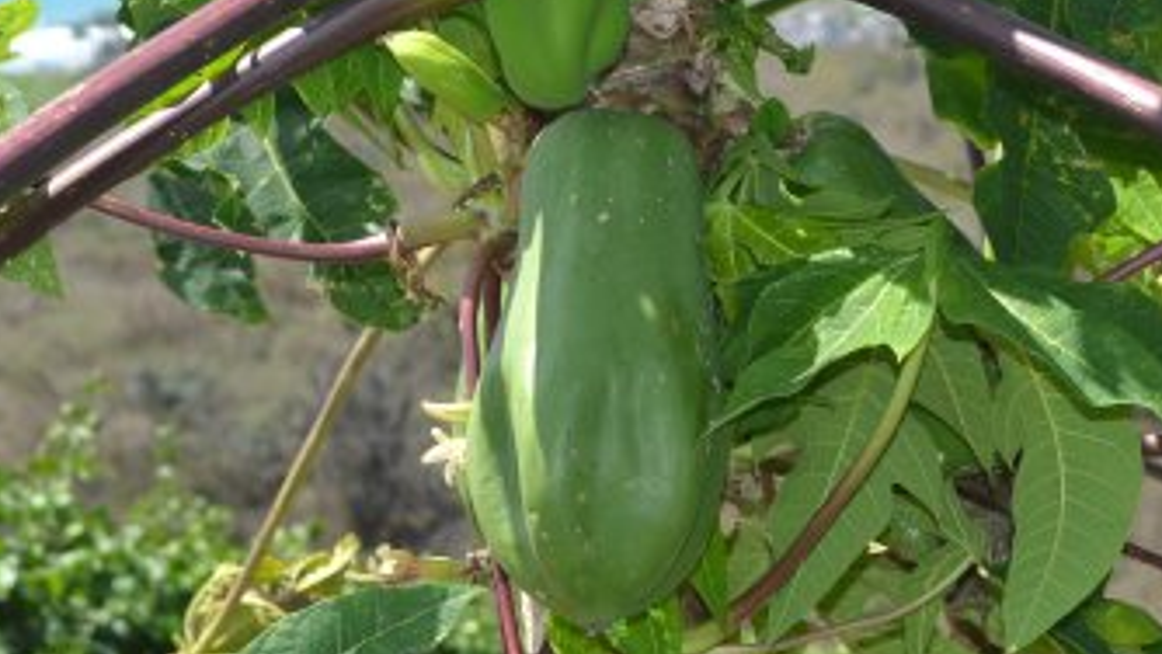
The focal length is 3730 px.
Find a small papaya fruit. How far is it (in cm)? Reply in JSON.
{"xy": [558, 5], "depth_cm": 165.3}
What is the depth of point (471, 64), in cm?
173.0
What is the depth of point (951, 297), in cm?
159.4
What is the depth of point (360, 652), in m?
1.620
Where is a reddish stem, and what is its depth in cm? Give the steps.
Location: (248, 241)
Opposite edges: (92, 206), (391, 255)
Apparent size = √((391 − 92)² + (255 − 206)²) = 303 px
Physical size ≈ 16.2 cm
Depth = focal length × physical size ÷ apparent size = 3730 × 16.2 ÷ 303 = 199.4 cm
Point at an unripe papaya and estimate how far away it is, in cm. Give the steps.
Location: (600, 373)
Opposite edges: (586, 624), (617, 113)
Apparent size = √((617 − 586)² + (624 − 113)²) = 512 px
Physical size ≈ 22.2 cm
Depth = focal length × physical size ÷ apparent size = 3730 × 22.2 ÷ 512 = 161.7 cm
